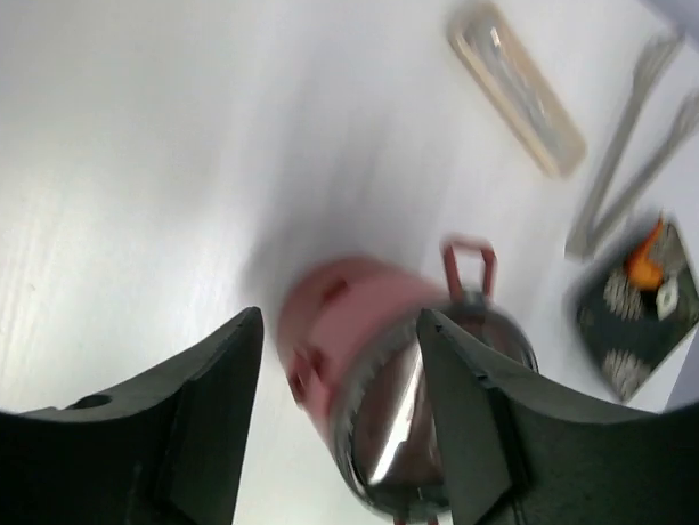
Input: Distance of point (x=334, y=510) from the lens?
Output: The depth is 476mm.
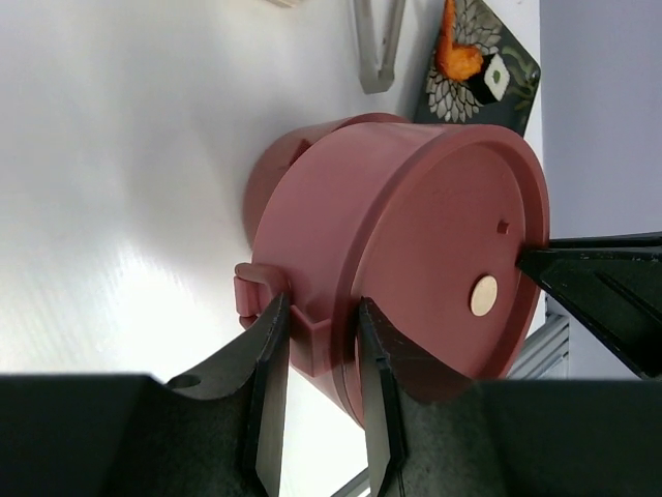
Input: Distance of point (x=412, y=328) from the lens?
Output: The depth is 175mm.
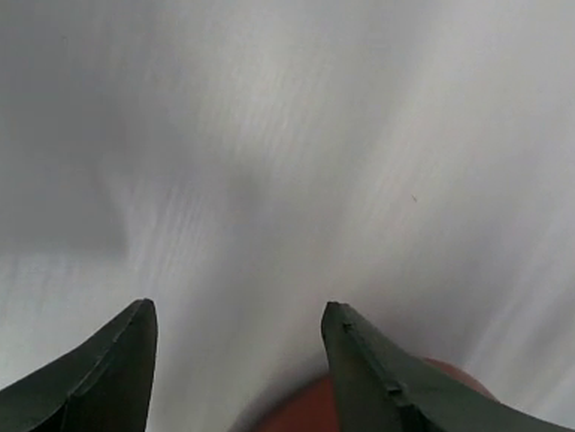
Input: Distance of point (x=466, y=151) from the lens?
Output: The depth is 203mm.
